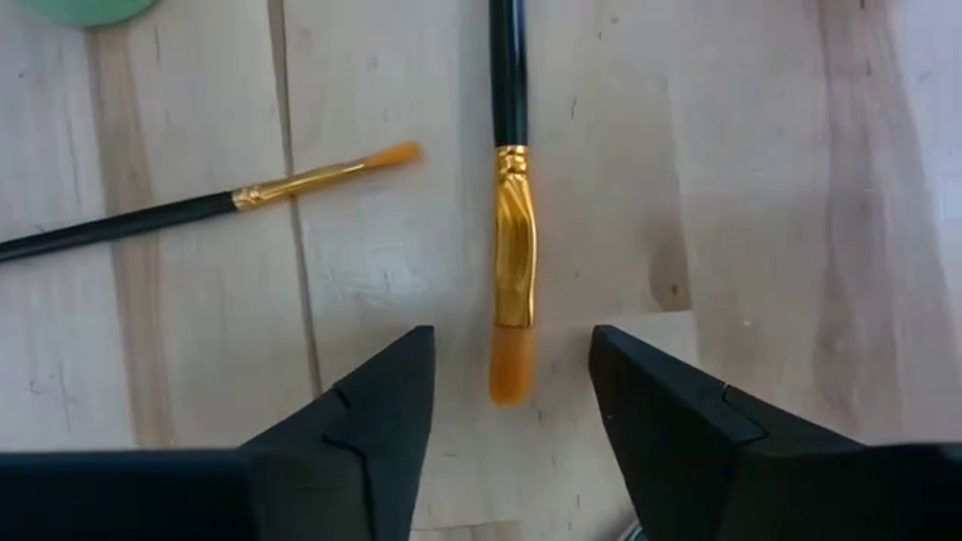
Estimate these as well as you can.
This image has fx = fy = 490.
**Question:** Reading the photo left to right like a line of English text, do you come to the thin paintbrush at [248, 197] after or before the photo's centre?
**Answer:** before

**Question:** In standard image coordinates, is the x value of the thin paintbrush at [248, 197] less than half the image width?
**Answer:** yes

